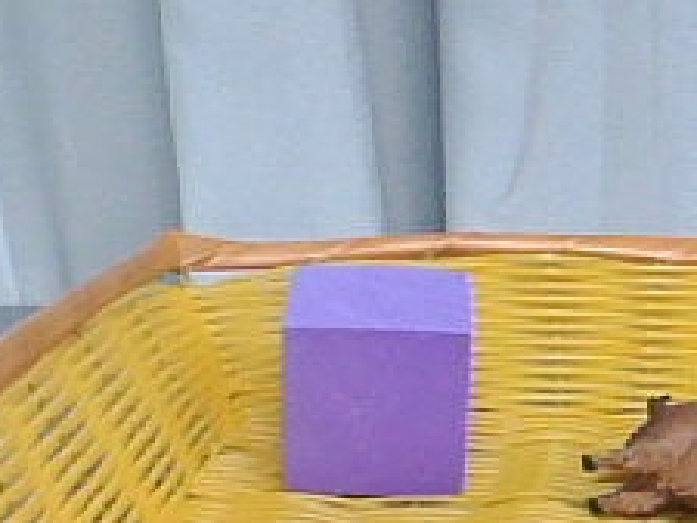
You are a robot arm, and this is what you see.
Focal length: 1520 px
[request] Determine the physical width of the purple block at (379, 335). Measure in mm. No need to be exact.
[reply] approx. 58 mm
